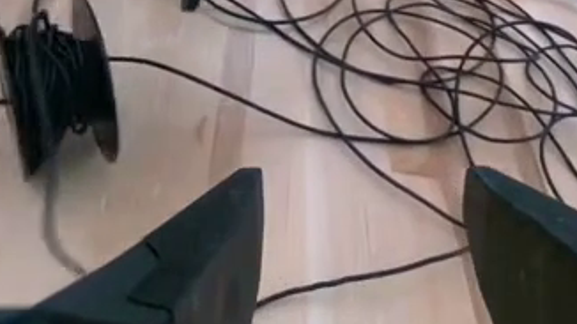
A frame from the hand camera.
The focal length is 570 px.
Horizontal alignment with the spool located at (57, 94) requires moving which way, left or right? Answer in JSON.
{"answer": "left"}
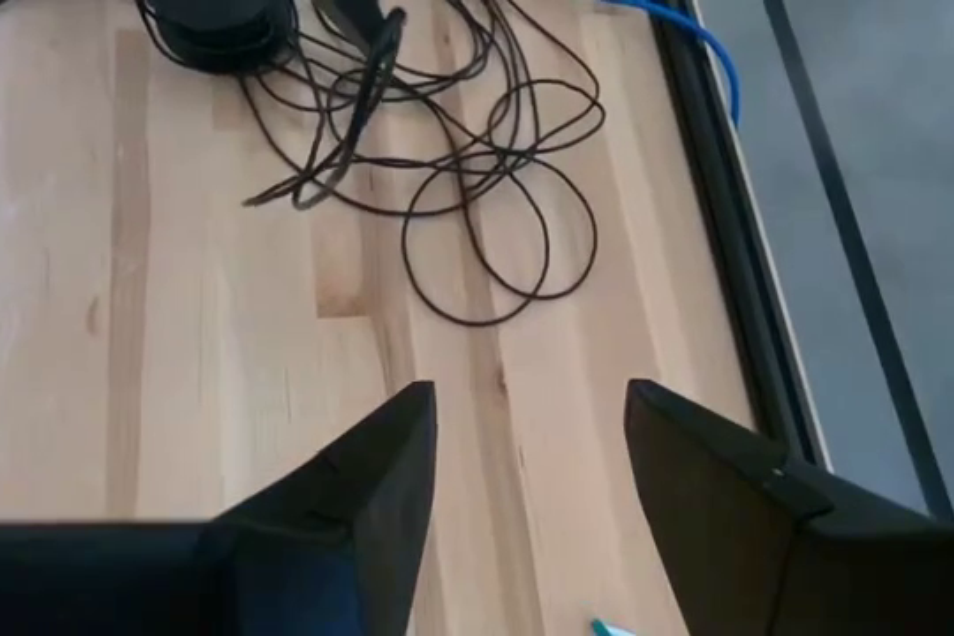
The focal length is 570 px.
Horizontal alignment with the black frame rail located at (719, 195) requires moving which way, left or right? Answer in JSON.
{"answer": "right"}
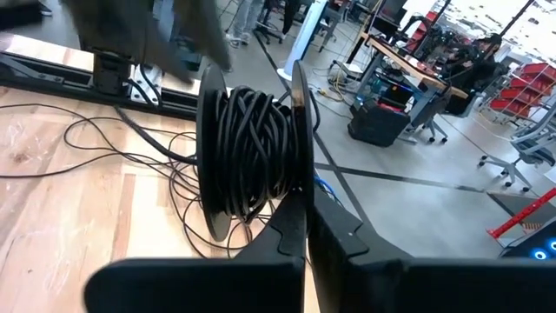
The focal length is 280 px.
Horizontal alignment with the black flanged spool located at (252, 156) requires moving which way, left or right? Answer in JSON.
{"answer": "left"}
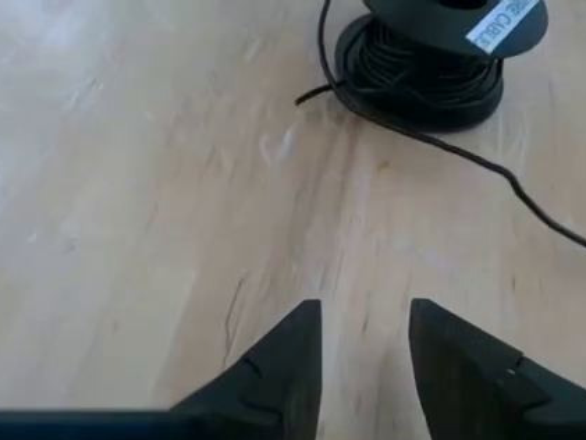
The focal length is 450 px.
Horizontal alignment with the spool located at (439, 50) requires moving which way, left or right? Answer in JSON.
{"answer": "right"}
